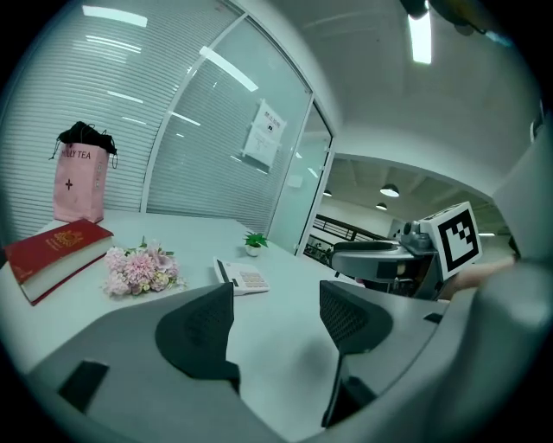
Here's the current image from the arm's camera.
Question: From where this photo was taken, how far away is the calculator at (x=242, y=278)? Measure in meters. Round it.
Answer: 0.33 meters

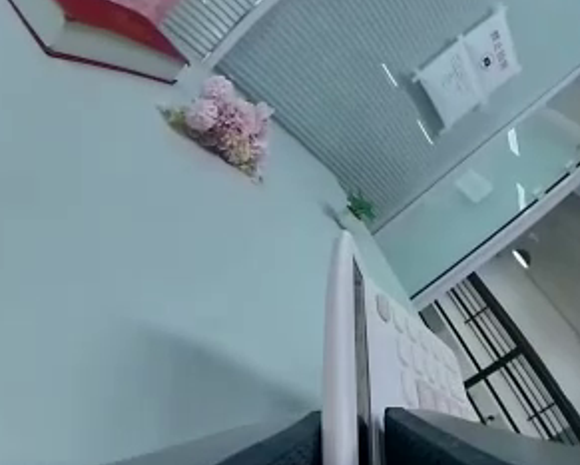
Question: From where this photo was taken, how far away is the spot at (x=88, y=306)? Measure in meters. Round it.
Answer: 0.17 meters

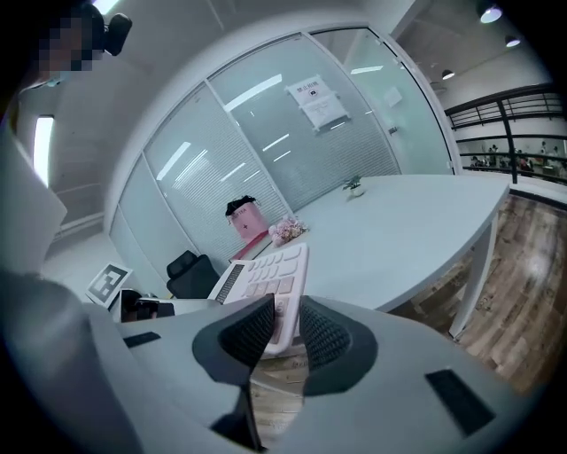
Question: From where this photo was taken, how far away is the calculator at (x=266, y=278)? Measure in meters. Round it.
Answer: 0.14 meters

